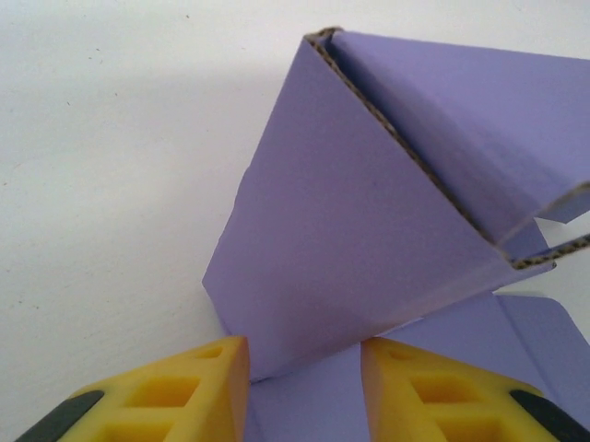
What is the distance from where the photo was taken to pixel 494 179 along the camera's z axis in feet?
0.150

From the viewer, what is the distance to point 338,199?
0.211 ft

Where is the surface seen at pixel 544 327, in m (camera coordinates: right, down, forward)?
(0.138, 0.058, 0.196)

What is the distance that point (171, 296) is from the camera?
0.448 ft

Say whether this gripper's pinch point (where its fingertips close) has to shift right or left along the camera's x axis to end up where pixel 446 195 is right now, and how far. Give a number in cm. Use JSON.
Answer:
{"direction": "right", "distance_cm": 2.0}

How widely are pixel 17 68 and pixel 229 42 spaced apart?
0.328 feet

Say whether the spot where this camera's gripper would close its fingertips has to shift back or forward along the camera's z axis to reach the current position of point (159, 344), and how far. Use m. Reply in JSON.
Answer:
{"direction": "forward", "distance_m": 0.036}

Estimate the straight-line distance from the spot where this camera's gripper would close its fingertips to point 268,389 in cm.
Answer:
4.8

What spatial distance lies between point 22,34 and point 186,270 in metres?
0.127

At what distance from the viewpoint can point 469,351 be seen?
173 mm

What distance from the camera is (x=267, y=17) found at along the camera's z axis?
0.218 metres

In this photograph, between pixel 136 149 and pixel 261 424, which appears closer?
pixel 261 424

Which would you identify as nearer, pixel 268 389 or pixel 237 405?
pixel 237 405

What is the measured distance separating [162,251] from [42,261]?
1.58 inches

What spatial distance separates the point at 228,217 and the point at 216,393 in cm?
10.0

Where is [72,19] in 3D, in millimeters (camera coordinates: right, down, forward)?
(-103, -95, 168)

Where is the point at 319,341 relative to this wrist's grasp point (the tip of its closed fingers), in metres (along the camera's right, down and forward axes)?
(0.004, -0.007, -0.009)

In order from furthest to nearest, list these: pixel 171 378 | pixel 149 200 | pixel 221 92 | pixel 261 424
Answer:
pixel 221 92 → pixel 149 200 → pixel 261 424 → pixel 171 378

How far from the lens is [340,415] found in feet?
0.448

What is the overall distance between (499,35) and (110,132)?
33.0cm

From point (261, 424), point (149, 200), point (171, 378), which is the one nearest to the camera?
point (171, 378)

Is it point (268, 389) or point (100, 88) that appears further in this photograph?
point (100, 88)

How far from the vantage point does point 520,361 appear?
18.1 centimetres

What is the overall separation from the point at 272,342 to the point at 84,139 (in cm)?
11.5

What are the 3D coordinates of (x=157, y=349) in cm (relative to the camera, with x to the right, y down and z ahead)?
(-4.8, 4.6, 12.8)

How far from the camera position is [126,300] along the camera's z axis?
5.14 inches

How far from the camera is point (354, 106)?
0.056 meters
